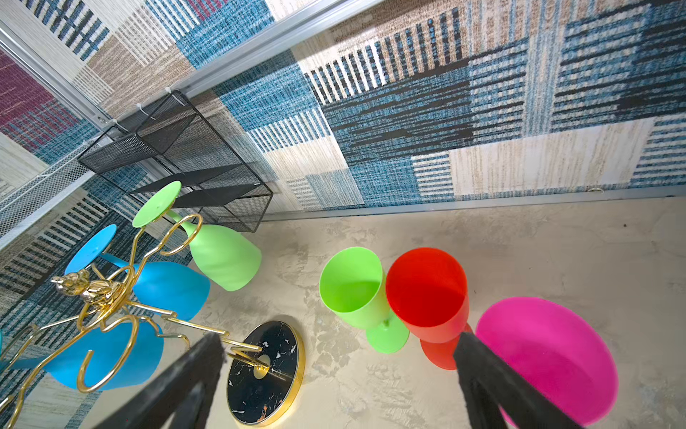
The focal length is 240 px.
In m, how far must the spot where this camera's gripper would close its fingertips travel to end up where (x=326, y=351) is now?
0.373

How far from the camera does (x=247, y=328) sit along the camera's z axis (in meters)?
0.529

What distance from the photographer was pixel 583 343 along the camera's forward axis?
187mm

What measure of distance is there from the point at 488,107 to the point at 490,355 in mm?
402

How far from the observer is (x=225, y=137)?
603mm

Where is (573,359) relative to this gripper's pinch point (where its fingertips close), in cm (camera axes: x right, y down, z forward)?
(19.7, 6.5, 10.7)

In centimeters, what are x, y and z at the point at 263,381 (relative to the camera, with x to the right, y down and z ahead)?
(-13.0, 27.5, 41.7)

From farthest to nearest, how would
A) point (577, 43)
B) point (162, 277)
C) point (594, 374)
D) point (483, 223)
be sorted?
1. point (483, 223)
2. point (162, 277)
3. point (577, 43)
4. point (594, 374)

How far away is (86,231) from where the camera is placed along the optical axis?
651mm

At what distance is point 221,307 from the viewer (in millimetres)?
604

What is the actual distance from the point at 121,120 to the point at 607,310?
0.985m

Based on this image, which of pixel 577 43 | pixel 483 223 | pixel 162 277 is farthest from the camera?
pixel 483 223

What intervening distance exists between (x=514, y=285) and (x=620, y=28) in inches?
12.46

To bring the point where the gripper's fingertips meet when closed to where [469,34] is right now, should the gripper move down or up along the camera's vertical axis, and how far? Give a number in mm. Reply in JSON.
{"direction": "up", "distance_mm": 269}

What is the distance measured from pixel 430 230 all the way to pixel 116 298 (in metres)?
0.478

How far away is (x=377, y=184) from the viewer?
566 mm

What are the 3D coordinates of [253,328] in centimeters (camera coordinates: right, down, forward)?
(-18.4, 23.5, 52.0)

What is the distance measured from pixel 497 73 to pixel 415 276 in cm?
29.2

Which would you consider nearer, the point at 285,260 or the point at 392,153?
the point at 392,153

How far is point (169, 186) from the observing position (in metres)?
0.345

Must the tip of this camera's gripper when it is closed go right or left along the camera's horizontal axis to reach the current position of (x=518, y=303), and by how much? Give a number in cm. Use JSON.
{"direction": "right", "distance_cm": 15.7}

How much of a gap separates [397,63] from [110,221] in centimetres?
84.7

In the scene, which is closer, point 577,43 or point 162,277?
point 577,43

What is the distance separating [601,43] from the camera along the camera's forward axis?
288mm

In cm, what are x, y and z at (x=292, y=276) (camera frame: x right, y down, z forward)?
(-11.0, 14.1, 56.6)

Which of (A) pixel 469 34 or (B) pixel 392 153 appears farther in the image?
(B) pixel 392 153

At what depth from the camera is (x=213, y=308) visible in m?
0.615
